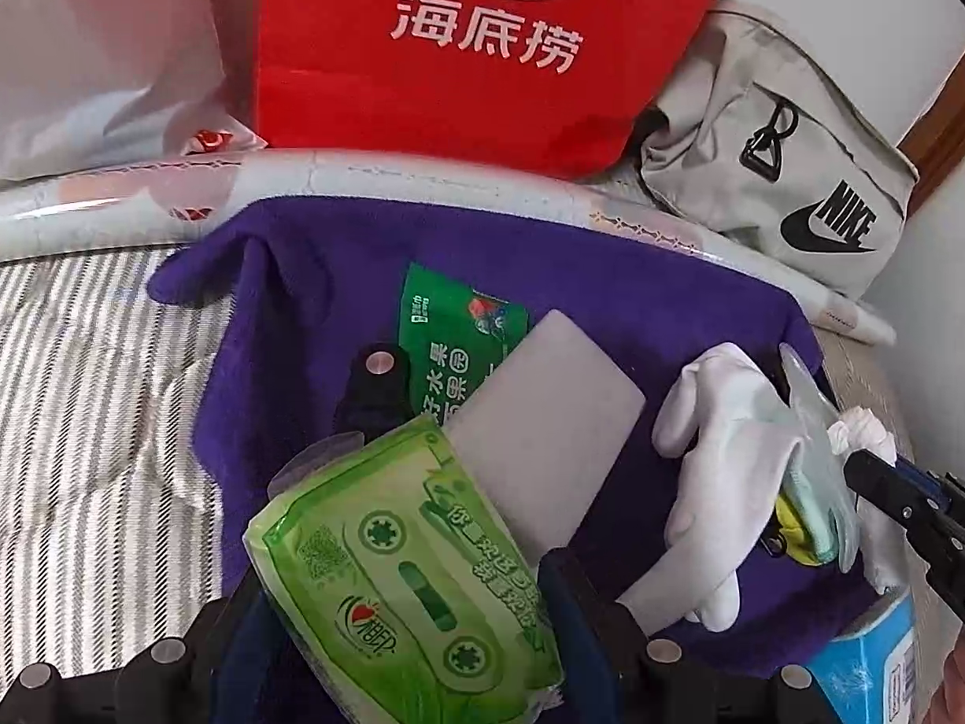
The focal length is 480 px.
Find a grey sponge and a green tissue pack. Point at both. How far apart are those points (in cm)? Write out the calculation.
Grey sponge: pixel (549, 429), depth ≈ 13.8 cm
Green tissue pack: pixel (415, 633), depth ≈ 9.5 cm
Difference across the image ≈ 5.8 cm
Depth difference = 13.8 − 9.5 = 4.3 cm
Total distance = √(difference across the image² + depth difference²) = √(5.8² + 4.3²) = 7.2 cm
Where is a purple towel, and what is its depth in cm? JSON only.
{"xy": [581, 264], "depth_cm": 20.8}
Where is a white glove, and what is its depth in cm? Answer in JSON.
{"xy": [722, 452], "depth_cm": 14.9}
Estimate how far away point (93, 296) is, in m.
0.17
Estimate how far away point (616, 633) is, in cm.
7.8
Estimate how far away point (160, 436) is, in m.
0.16
